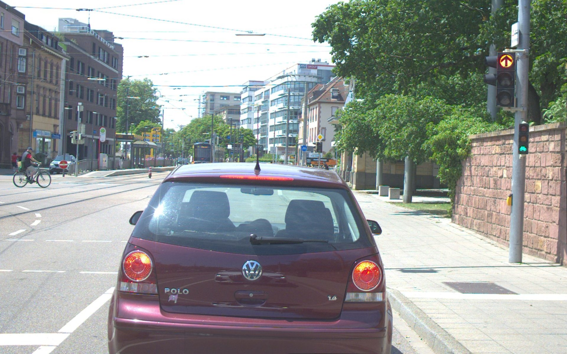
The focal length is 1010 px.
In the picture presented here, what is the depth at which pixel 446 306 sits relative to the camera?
10268 millimetres

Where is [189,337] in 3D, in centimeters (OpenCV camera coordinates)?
(-48, 85, 526)

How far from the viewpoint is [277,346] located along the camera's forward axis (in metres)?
5.38

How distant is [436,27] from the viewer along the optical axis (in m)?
26.3

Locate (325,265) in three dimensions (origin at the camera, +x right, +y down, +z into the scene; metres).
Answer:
(0.24, 0.50, 5.50)

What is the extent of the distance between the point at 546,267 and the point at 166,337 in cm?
1053

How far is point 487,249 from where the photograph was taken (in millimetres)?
17924

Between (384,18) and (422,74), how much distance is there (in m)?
3.16

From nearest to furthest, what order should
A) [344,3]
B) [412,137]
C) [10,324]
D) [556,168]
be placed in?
[10,324] → [556,168] → [344,3] → [412,137]

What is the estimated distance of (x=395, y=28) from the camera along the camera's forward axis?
2662 cm

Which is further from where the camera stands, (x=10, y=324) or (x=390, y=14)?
(x=390, y=14)

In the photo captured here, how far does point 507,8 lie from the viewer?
24.7 meters

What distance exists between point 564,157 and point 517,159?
309cm

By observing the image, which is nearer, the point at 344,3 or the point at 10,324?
the point at 10,324

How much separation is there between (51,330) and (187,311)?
3510mm

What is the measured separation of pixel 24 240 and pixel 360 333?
12.8m

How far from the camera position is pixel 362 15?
2661 cm

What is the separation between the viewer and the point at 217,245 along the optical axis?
5.78m

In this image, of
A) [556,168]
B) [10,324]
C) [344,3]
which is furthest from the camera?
[344,3]

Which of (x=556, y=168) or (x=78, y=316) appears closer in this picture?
(x=78, y=316)

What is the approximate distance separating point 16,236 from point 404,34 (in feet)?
40.6

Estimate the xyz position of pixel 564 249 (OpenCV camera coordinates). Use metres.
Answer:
(4.28, 1.14, 15.29)

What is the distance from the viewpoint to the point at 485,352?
7.73 m
